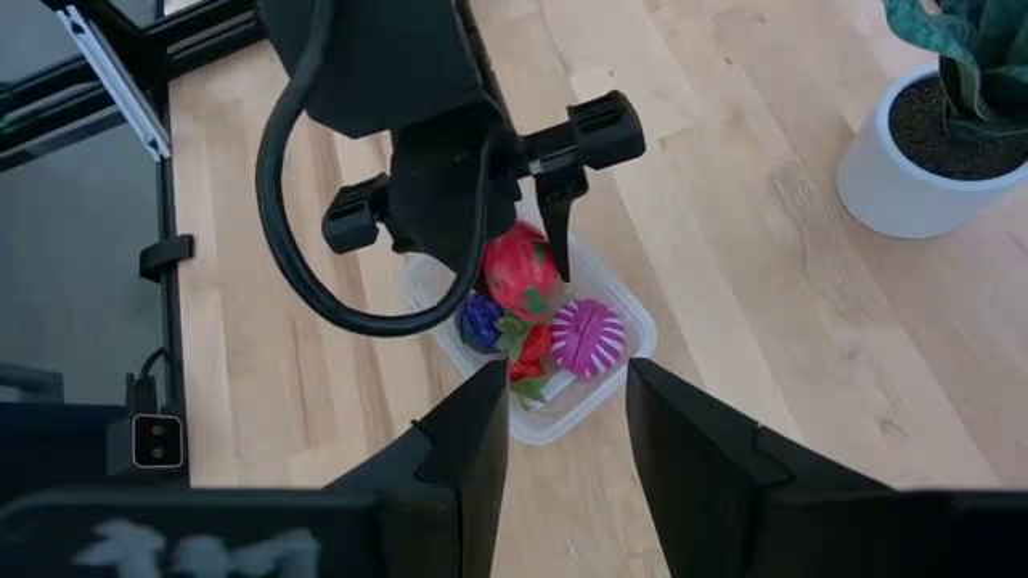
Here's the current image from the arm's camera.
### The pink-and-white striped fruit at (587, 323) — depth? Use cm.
about 35.7 cm

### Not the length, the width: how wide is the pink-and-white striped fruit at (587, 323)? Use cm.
about 5.0 cm

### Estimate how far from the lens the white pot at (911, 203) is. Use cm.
about 33.6 cm

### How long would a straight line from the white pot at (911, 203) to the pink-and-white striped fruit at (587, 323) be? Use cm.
about 22.6 cm

